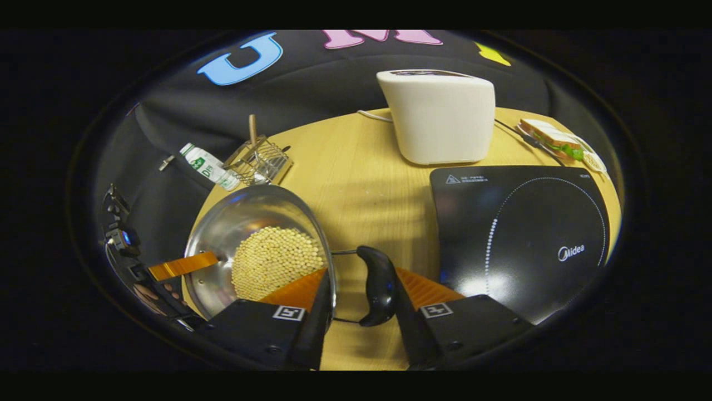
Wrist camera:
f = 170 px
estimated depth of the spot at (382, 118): 12 inches
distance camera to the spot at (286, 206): 7 inches
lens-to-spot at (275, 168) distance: 11 inches
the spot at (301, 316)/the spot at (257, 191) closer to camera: the spot at (301, 316)
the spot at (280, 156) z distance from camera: 11 inches
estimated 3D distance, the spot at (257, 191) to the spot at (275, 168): 5 inches
